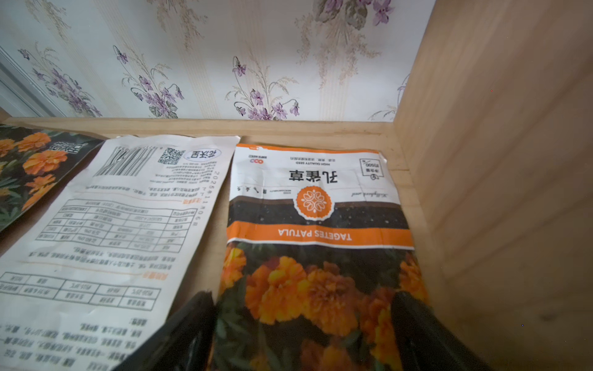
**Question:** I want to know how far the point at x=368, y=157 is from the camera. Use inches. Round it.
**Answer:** 6 in

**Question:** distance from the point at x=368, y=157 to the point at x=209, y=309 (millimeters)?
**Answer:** 127 mm

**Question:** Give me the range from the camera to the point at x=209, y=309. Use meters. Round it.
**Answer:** 0.09 m

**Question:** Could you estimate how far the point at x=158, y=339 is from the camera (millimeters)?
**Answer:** 70 mm

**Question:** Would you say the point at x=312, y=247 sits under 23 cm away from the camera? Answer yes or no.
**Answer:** yes

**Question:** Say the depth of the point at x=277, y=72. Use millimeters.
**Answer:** 300 mm

